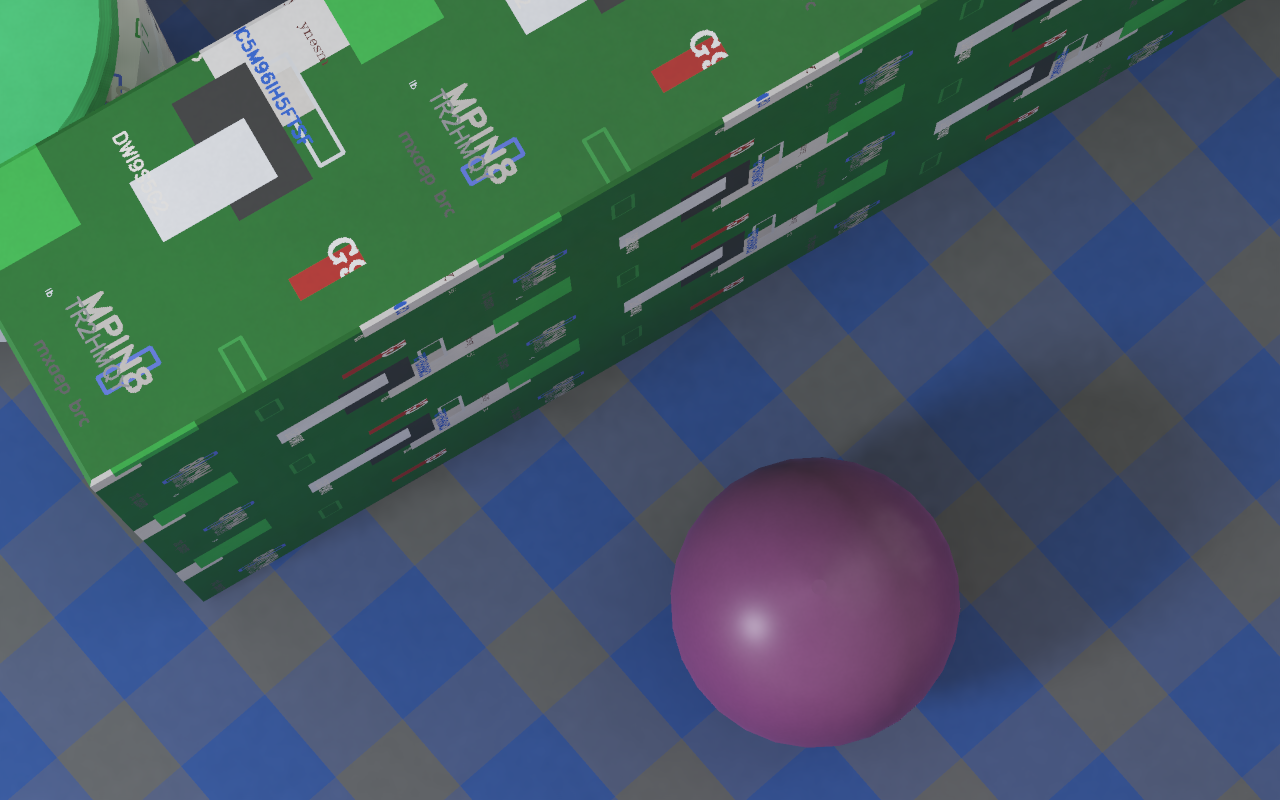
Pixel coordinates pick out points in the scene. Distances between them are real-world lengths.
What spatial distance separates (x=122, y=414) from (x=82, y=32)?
97mm

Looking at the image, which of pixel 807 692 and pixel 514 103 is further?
pixel 807 692

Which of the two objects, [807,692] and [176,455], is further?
[807,692]

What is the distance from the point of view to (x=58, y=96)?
0.833 m

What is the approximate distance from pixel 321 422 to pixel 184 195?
0.070 meters

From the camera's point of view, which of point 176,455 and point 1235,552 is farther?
point 1235,552

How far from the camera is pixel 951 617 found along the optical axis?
0.907m

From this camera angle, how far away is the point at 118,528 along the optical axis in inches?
37.41

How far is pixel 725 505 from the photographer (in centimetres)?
90.8

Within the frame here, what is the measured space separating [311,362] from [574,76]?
0.210 feet

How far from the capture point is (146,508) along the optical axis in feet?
2.665

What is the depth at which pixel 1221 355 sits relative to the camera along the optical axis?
953 millimetres

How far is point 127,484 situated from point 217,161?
0.056 metres

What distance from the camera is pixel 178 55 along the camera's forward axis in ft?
3.164

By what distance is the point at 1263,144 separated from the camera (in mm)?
960

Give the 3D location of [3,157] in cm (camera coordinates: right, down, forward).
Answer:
(-11.3, -4.3, 83.1)

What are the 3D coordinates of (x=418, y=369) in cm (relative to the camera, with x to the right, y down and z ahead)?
(-3.9, -0.5, 83.2)
